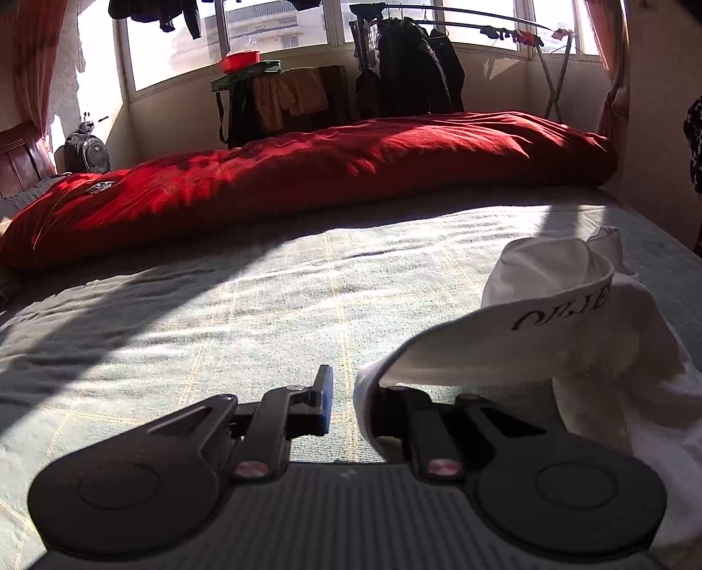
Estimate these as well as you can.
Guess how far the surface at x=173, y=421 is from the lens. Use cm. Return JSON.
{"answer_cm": 7.7}
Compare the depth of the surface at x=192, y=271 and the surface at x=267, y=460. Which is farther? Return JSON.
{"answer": "surface at x=192, y=271"}
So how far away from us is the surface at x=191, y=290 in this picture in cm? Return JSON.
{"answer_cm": 43.2}
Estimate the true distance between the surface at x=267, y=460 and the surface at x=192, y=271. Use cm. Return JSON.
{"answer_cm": 48.1}
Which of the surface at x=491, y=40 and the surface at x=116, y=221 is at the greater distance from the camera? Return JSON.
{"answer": "surface at x=491, y=40"}
